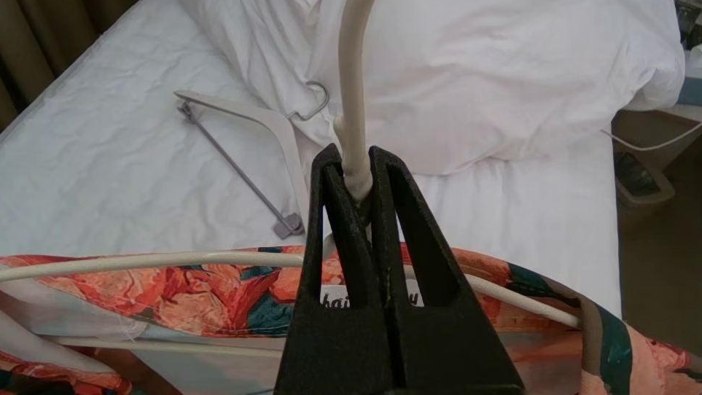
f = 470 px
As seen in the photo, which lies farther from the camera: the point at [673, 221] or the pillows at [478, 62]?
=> the point at [673, 221]
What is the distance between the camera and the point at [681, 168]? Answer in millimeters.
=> 1570 mm
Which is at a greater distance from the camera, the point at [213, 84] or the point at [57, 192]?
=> the point at [213, 84]
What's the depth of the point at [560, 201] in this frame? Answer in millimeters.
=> 949 mm
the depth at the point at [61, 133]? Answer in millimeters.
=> 888 mm
